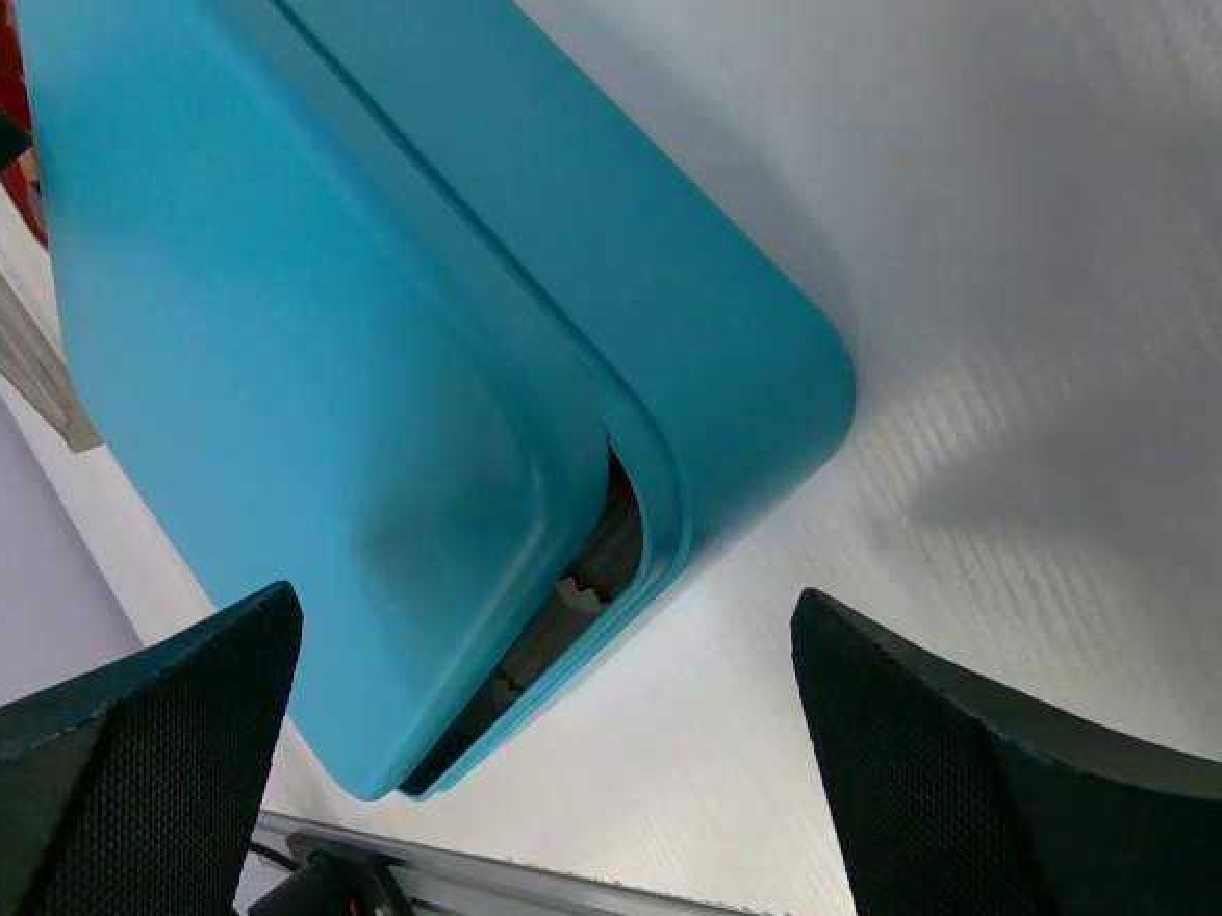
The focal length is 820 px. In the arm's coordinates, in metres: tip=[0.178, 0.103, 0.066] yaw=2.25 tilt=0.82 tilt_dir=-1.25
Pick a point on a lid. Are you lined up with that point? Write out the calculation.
Lid: pixel (344, 406)
Spot straight below the gripper: (543, 597)
Offset right in the image: about -0.035 m
Offset up in the image: about 0.032 m
Image right, in the arm's axes = (cos(yaw), sin(yaw)) = (cos(2.25), sin(2.25)) = (-0.628, 0.778)
Image up, in the arm's axes = (-sin(yaw), cos(yaw)) = (-0.778, -0.628)
Move = offset right * image right + offset up * image up = -0.035 * (-0.628, 0.778) + 0.032 * (-0.778, -0.628) = (-0.003, -0.047) m
Goal = tip + move = (0.178, 0.103) + (-0.003, -0.047) = (0.175, 0.056) m
Length of the move = sqrt((-0.003)^2 + (-0.047)^2) = 0.047 m
Lined up (within 0.02 m)? 0.047 >= 0.02, so no
